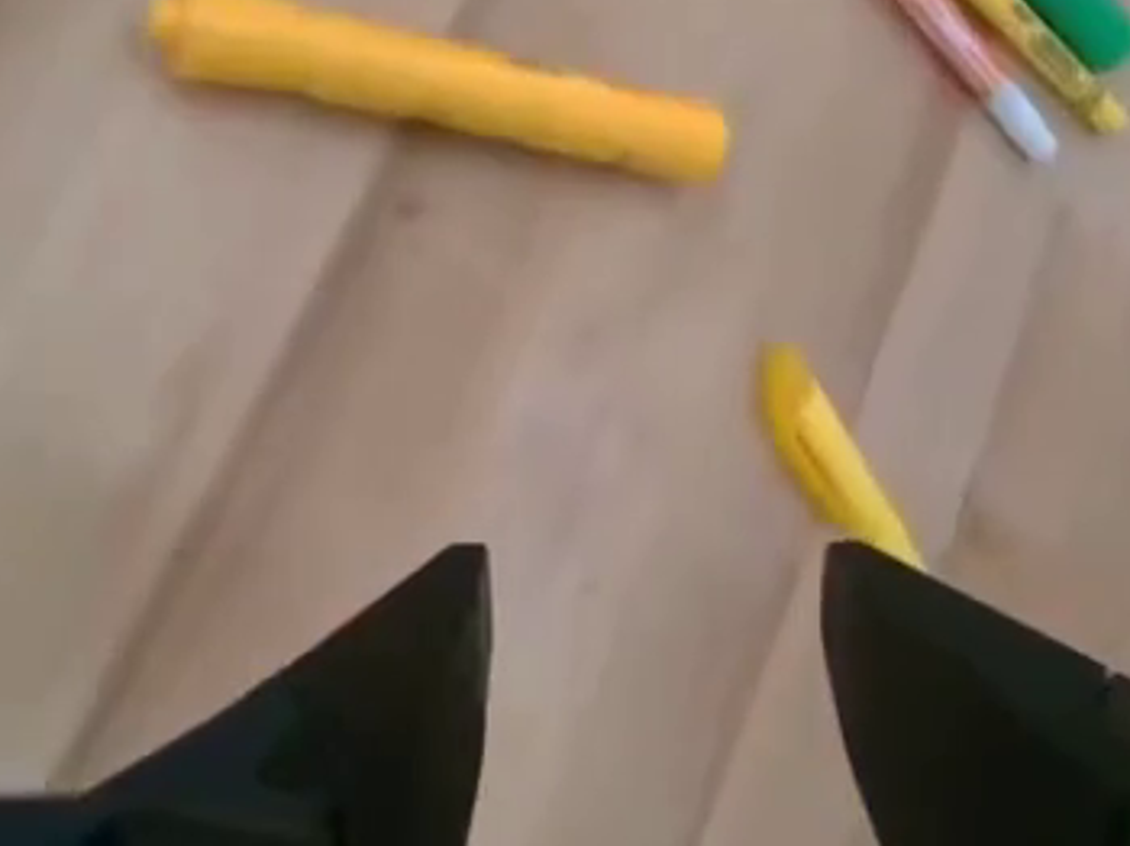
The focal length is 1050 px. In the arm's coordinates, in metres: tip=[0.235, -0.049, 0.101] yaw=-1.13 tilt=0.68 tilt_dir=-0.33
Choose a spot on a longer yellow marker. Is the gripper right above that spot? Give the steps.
Longer yellow marker: pixel (243, 37)
Going straight down, the gripper lands at: (343, 572)
Offset right in the image ~ -0.026 m
Offset up in the image ~ 0.097 m
Image right, in the arm's axes = (cos(yaw), sin(yaw)) = (cos(-1.13), sin(-1.13)) = (0.427, -0.904)
Image up, in the arm's axes = (-sin(yaw), cos(yaw)) = (0.904, 0.427)
Move = offset right * image right + offset up * image up = -0.026 * (0.427, -0.904) + 0.097 * (0.904, 0.427) = (0.077, 0.065) m
Target = tip + move = (0.235, -0.049) + (0.077, 0.065) = (0.312, 0.016) m
Distance to move = sqrt(0.077**2 + 0.065**2) = 0.101 m
Lined up (within 0.02 m)? 0.101 >= 0.02, so no
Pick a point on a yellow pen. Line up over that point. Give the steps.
Yellow pen: pixel (808, 434)
Going straight down, the gripper lands at: (343, 572)
Offset right in the image ~ 0.117 m
Offset up in the image ~ 0.033 m
Image right, in the arm's axes = (cos(yaw), sin(yaw)) = (cos(-1.13), sin(-1.13)) = (0.427, -0.904)
Image up, in the arm's axes = (-sin(yaw), cos(yaw)) = (0.904, 0.427)
Move = offset right * image right + offset up * image up = 0.117 * (0.427, -0.904) + 0.033 * (0.904, 0.427) = (0.080, -0.092) m
Target = tip + move = (0.235, -0.049) + (0.080, -0.092) = (0.315, -0.141) m
Distance to move = sqrt(0.080**2 + (-0.092)**2) = 0.122 m
Lined up to begin with (within 0.02 m)? 0.122 >= 0.02, so no
